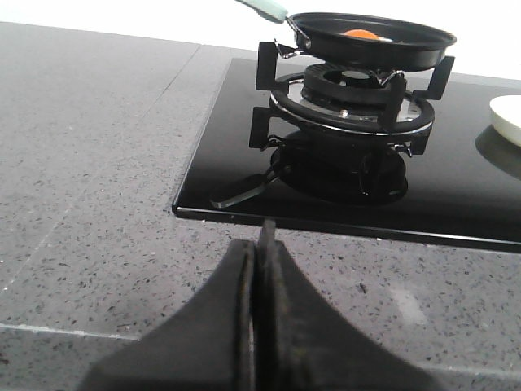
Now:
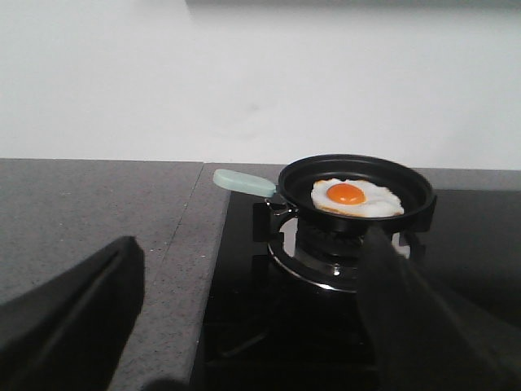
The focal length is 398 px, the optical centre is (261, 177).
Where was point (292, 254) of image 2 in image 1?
[298, 101]
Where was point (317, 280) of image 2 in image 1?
[325, 122]
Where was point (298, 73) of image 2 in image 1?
out of view
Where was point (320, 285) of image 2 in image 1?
[328, 126]
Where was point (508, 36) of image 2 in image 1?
out of view
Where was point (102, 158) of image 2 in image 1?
[91, 28]
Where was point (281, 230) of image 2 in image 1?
[285, 85]
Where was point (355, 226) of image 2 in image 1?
[374, 52]
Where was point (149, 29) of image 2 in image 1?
out of view
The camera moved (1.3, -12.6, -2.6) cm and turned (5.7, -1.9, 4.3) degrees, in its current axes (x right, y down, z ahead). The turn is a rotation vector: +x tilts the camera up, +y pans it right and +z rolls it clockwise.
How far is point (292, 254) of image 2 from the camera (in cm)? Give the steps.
Match in image 1: (298, 101)
Lens distortion: small
Corrected for the turn = (298, 101) rotated by (-5.7, 1.9, -4.3) degrees = (306, 138)
Parallax in y = 138 - 254 = -116 px
Pixels from centre = 138 - 177 = -39 px
Depth = (focal length · move down - pixels from centre · move ahead) / parallax = (398 · (-12.6) - (-39) · (-2.6)) / (-116) = (-5014.8 - 101.4) / (-116) = -5116.2 / (-116) = 44.1 cm
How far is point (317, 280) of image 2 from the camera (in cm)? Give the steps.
Match in image 1: (325, 122)
Lens distortion: small
Corrected for the turn = (325, 122) rotated by (-5.7, 1.9, -4.3) degrees = (335, 157)
Parallax in y = 157 - 280 = -123 px
Pixels from centre = 157 - 177 = -20 px
Depth = (focal length · move down - pixels from centre · move ahead) / parallax = (398 · (-12.6) - (-20) · (-2.6)) / (-123) = (-5014.8 - 52) / (-123) = -5066.8 / (-123) = 41.2 cm
